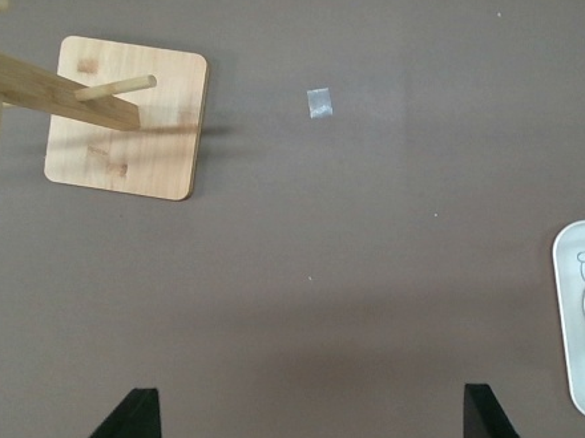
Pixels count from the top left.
**Question:** Depth reading at the tray at [583, 392] (millimeters)? Roughly is fine. Tell me briefly.
**Answer:** Around 536 mm.

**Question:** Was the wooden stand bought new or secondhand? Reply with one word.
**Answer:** Unknown

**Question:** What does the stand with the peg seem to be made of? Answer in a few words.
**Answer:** Light-coloured wood

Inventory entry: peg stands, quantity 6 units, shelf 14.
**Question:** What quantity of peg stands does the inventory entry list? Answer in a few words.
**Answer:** 6 units

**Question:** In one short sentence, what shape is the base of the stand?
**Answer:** It is a square with rounded corners.

**Question:** Given 1000 mm, is the spot at pixel [28, 376] nearer the camera than that?
**Answer:** yes

